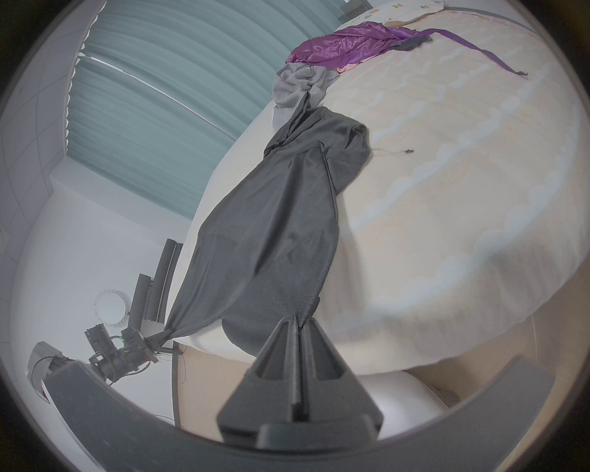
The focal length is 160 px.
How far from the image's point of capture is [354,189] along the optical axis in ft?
0.493

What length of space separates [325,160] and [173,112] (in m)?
1.968

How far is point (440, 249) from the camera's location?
81 mm

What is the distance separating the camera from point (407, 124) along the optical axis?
5.00 inches

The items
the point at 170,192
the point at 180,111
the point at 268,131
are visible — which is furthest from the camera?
the point at 170,192

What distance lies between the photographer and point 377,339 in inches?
3.52

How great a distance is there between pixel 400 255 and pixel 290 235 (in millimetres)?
113

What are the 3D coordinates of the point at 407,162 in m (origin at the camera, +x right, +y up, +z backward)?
(0.101, 0.066, -0.118)

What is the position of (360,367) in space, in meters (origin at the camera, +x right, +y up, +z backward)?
(0.048, -0.096, -0.091)

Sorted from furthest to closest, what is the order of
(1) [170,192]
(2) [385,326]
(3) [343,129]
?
(1) [170,192]
(3) [343,129]
(2) [385,326]

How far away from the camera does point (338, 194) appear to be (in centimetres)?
16.2

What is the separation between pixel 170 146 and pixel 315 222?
2.206m

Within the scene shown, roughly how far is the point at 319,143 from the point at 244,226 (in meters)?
0.193

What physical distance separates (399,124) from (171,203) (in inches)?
116.15

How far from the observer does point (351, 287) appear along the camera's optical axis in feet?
0.381

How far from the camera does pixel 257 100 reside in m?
1.193

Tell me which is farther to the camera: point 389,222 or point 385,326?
point 389,222

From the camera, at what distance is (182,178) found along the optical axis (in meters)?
1.807

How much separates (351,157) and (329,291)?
147 mm

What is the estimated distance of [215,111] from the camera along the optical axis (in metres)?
1.217

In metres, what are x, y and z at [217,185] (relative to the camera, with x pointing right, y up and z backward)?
(-0.411, 0.270, -0.774)

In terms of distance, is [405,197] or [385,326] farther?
[405,197]

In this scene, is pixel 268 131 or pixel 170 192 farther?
pixel 170 192
